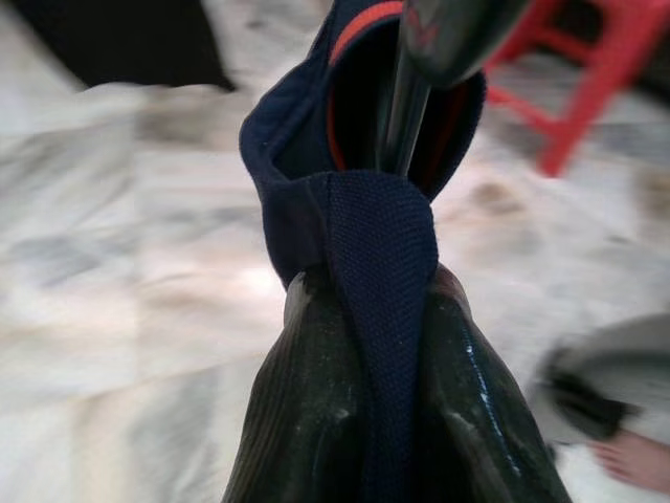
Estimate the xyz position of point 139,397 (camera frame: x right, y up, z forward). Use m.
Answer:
(-0.357, -0.263, 0.756)

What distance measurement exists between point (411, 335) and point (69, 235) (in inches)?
38.56

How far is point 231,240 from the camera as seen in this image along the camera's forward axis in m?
0.872

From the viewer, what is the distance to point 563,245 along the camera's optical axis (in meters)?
0.909

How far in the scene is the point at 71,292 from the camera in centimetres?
81.9

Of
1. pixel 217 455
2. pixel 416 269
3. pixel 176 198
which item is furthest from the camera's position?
pixel 176 198

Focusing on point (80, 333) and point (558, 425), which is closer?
point (558, 425)

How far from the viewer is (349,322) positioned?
0.062 meters

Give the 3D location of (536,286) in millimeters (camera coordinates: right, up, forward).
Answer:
(405, -72, 858)

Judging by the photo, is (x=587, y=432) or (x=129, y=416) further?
(x=129, y=416)

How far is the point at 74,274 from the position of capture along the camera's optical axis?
832 mm

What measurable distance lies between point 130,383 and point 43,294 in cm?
25.5

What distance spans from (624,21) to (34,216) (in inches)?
48.83

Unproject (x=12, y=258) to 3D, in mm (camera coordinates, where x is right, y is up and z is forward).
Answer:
(-654, -14, 840)

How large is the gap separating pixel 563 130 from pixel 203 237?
2.649 feet

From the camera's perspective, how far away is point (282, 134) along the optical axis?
13.3cm

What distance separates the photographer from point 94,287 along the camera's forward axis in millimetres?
823

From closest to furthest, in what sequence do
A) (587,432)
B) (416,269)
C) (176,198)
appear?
(416,269), (587,432), (176,198)

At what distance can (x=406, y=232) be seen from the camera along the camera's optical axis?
0.217ft

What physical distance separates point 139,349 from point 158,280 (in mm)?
135

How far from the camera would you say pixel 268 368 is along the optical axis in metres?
0.061

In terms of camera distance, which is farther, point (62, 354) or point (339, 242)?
point (62, 354)

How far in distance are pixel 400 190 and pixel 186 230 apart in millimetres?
871
